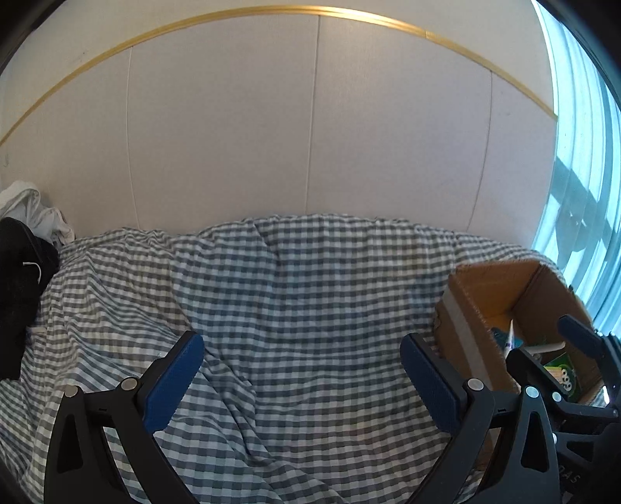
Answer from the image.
Compute the norm of the vector from the box @ 504,294 to the pale panelled wall @ 310,135. (Unit: centimetres)
Answer: 46.1cm
Please tell me the depth of pixel 210,455 as seen from the camera. (Unit: centimetres)
Answer: 17.2cm
How far away does the box @ 504,294 sit from the point where this was shot, in centimetres?
Answer: 31.7cm
Please report the distance between the lens and the pale panelled wall @ 310,135. (Unit: centimetres)
Answer: 38.4cm
Quick one: pixel 146,281 nearer the lens than pixel 188,455?
Answer: nope
